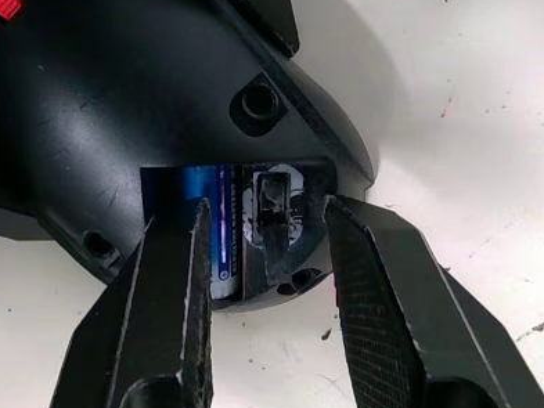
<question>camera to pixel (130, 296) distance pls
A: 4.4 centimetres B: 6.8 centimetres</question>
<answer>B</answer>
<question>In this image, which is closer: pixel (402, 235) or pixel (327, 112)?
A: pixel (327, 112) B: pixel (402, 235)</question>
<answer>B</answer>
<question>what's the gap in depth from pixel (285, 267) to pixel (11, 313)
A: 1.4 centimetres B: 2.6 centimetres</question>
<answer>B</answer>
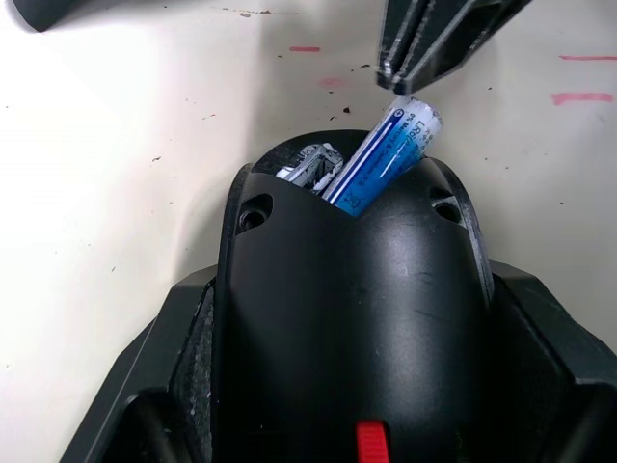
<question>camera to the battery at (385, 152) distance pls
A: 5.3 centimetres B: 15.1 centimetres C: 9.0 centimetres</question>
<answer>C</answer>
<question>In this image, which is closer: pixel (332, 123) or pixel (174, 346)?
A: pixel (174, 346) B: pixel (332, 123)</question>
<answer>A</answer>
